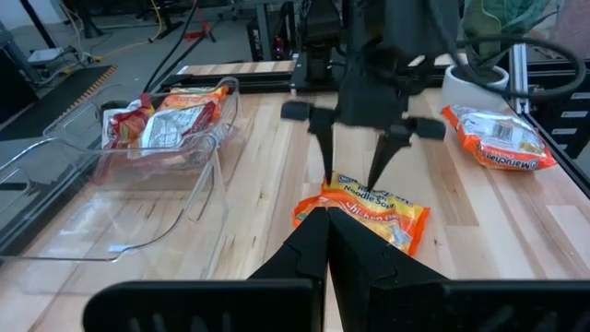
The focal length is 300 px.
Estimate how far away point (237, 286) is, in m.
0.035
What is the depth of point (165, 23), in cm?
433.8
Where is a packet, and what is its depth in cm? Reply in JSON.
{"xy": [499, 137], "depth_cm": 42.8}
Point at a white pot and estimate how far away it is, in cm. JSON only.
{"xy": [464, 93], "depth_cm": 50.5}
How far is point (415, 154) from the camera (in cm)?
48.2
